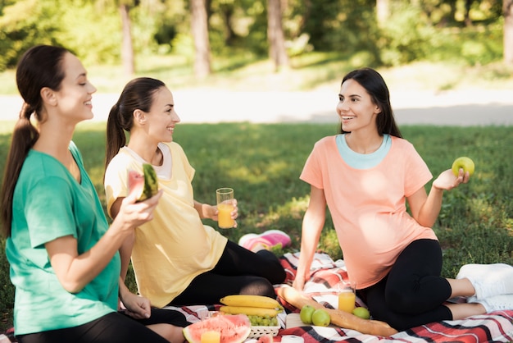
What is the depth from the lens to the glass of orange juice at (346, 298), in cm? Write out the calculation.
Opposite edges: (347, 282), (346, 312)
Physical size parallel to the image plane: about 20.2 cm
Apparent size = sqrt((347 - 346)^2 + (312 - 282)^2) = 30 px
Focal length: about 570 px
Distance = focal length * physical size / apparent size = 570 * 20.2 / 30 = 383.8 cm
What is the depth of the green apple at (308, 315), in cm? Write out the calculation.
Opposite edges: (308, 305), (304, 323)
Physical size parallel to the image plane: about 12.2 cm
Apparent size = sqrt((308 - 304)^2 + (323 - 305)^2) = 18 px
Distance = focal length * physical size / apparent size = 570 * 12.2 / 18 = 386.3 cm
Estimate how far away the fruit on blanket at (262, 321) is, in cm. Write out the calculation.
Opposite edges: (249, 320), (277, 321)
Physical size parallel to the image plane: about 17.6 cm
Apparent size = sqrt((277 - 249)^2 + (321 - 320)^2) = 28 px
Distance = focal length * physical size / apparent size = 570 * 17.6 / 28 = 358.3 cm
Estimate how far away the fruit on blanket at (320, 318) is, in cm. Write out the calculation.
Opposite edges: (311, 317), (330, 317)
Physical size parallel to the image plane: about 11.7 cm
Apparent size = 330 - 311 = 19 px
Distance = focal length * physical size / apparent size = 570 * 11.7 / 19 = 351.0 cm
